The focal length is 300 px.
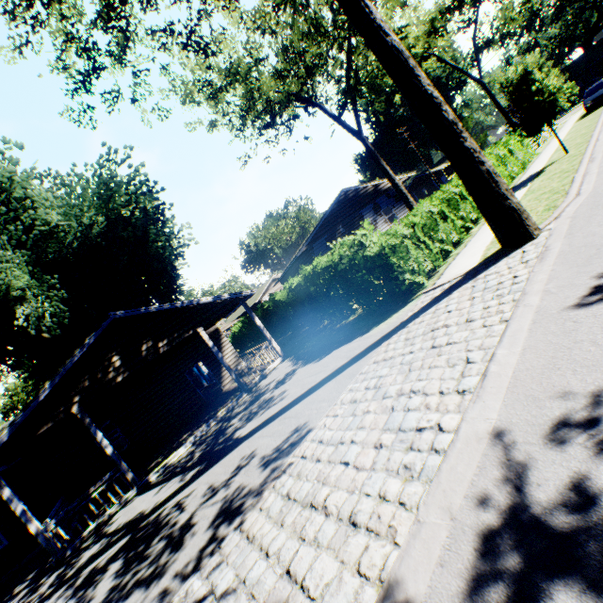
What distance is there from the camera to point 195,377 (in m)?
26.7

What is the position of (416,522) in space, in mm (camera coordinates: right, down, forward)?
(1130, 2163, 2951)

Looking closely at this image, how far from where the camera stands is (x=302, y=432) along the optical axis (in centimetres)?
639

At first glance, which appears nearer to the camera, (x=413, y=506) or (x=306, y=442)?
(x=413, y=506)

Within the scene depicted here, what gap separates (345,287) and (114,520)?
35.3 ft

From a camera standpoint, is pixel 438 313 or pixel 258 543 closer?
pixel 258 543

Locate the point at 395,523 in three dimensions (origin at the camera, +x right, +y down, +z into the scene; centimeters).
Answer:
(96, 227, 309)

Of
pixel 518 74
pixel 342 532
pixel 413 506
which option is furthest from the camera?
pixel 518 74

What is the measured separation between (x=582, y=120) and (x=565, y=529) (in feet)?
101

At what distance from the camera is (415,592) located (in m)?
2.44

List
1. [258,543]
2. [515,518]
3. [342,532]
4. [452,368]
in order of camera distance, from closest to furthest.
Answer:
[515,518] < [342,532] < [258,543] < [452,368]

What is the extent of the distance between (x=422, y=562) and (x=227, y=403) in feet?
40.0

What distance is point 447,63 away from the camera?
32.0 meters

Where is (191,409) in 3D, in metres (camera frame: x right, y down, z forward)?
(-6.06, 5.95, 16.64)

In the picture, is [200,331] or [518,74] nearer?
[200,331]

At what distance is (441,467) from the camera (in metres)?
3.32

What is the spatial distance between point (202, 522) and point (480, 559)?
17.2 feet

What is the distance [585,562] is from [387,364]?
4639mm

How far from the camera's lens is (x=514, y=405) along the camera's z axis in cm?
344

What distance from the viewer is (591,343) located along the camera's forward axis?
353cm

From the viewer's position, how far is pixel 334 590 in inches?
113

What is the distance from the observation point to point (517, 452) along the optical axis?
2926 mm

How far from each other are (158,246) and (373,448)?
2125 centimetres
